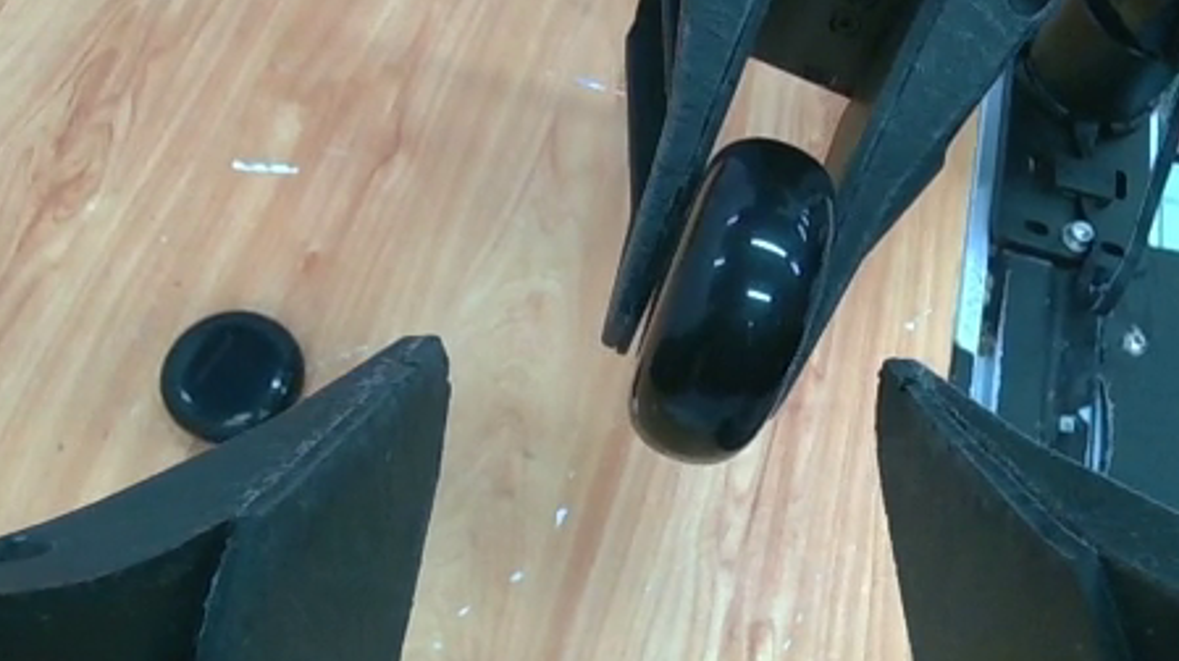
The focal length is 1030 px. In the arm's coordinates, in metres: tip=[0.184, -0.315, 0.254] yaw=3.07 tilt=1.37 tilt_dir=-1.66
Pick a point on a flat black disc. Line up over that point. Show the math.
Flat black disc: at (235, 373)
Going straight down, the gripper lands at: (651, 367)
Gap right in the image ~ -0.128 m
Gap up in the image ~ 0.073 m
Image right, in the arm's axes = (cos(yaw), sin(yaw)) = (cos(3.07), sin(3.07)) = (-0.997, 0.072)
Image up, in the arm's axes = (-sin(yaw), cos(yaw)) = (-0.072, -0.997)
Move = gap right * image right + gap up * image up = -0.128 * (-0.997, 0.072) + 0.073 * (-0.072, -0.997) = (0.122, -0.082) m
Goal = tip + move = (0.184, -0.315) + (0.122, -0.082) = (0.306, -0.397) m
Length of the move = sqrt(0.122**2 + (-0.082)**2) = 0.147 m
Lined up already (within 0.02 m)? 0.147 >= 0.02, so no
